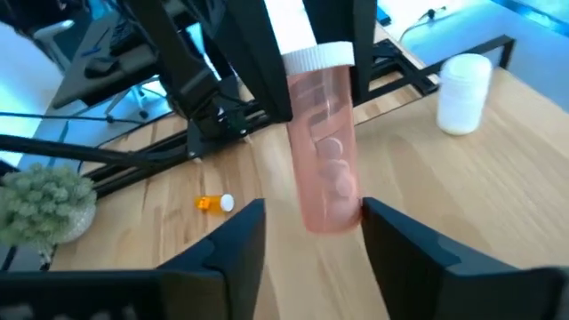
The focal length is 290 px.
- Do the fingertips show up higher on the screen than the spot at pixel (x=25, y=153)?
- no
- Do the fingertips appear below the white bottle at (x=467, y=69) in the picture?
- yes
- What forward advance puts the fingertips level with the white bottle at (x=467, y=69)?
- approx. 123 mm
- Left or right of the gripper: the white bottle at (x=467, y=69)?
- right
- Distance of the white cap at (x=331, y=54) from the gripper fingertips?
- approx. 55 mm
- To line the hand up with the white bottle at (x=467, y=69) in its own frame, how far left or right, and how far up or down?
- 118 mm right / 44 mm up
